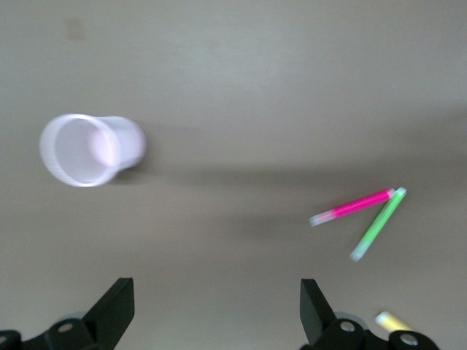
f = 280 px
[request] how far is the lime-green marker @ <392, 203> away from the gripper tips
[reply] 14.6 in.
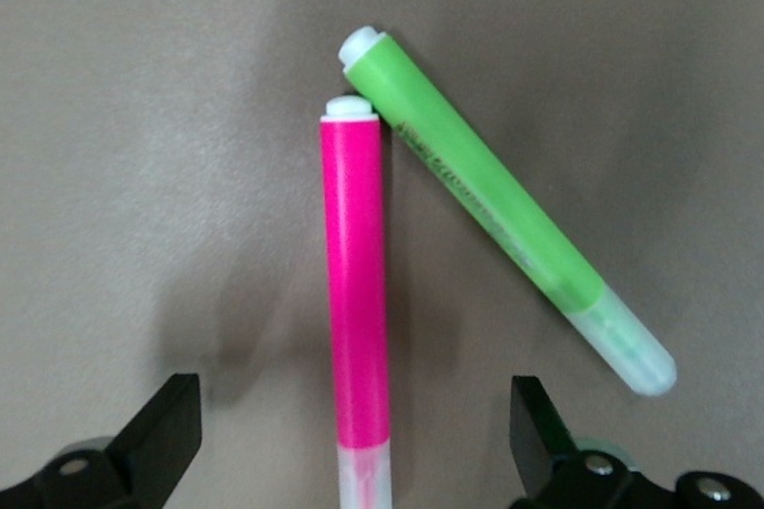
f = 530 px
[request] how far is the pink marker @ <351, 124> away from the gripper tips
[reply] 3.3 in.
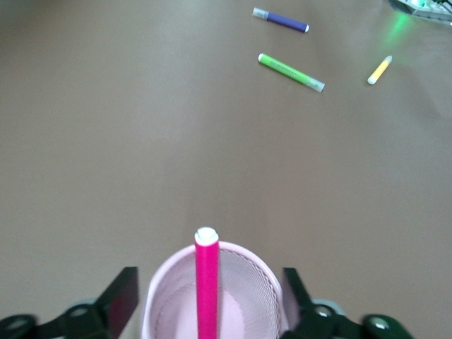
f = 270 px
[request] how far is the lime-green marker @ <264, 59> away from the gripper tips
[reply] 17.3 in.
